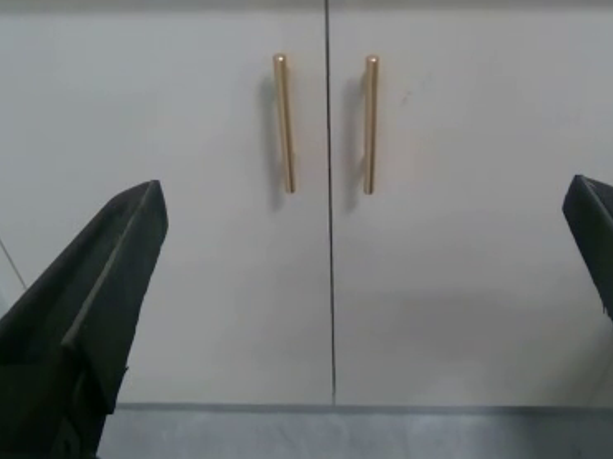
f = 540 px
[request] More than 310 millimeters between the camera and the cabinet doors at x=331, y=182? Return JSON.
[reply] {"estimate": true}
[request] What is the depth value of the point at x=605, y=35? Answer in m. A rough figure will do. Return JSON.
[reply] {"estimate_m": 0.45}
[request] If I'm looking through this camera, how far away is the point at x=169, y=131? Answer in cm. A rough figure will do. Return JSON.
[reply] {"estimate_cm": 53}
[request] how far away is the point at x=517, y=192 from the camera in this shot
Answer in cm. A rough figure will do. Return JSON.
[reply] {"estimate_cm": 57}
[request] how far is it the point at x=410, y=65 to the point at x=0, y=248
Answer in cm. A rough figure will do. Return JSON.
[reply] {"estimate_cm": 52}
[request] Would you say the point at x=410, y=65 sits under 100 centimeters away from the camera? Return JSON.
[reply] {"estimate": true}
